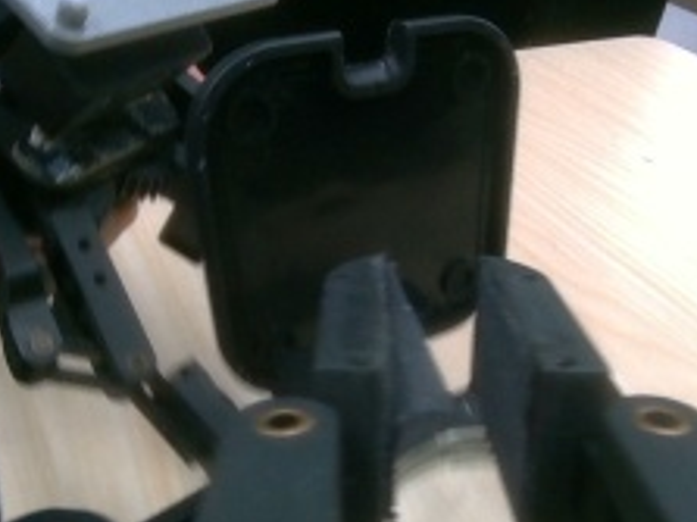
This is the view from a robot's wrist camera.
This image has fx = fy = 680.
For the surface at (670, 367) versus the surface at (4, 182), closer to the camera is the surface at (4, 182).
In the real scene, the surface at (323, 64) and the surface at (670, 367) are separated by 231 mm, point to point.
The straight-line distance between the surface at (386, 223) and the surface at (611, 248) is 246 mm.
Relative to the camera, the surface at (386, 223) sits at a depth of 144 mm.
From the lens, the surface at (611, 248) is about 353 mm away.
